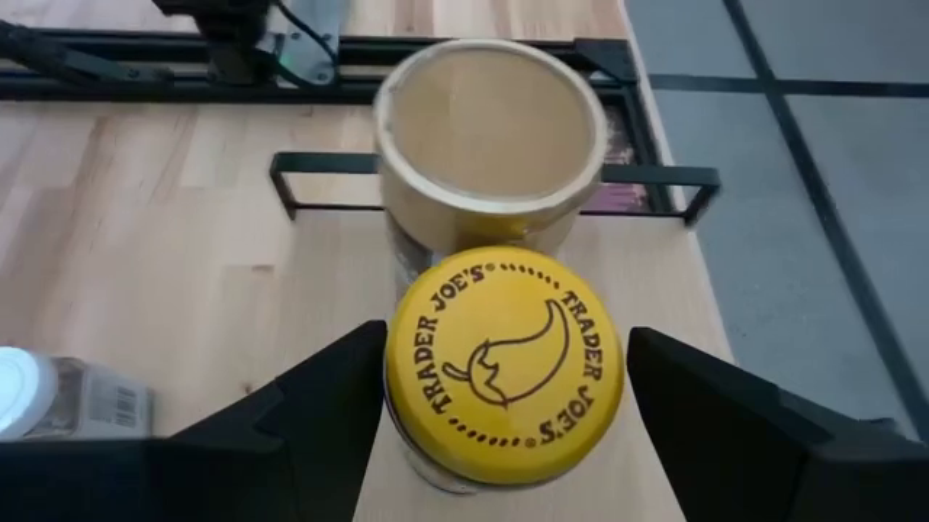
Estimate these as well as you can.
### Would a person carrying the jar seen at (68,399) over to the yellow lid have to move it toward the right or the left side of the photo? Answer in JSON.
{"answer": "right"}

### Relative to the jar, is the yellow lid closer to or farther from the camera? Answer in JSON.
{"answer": "closer"}

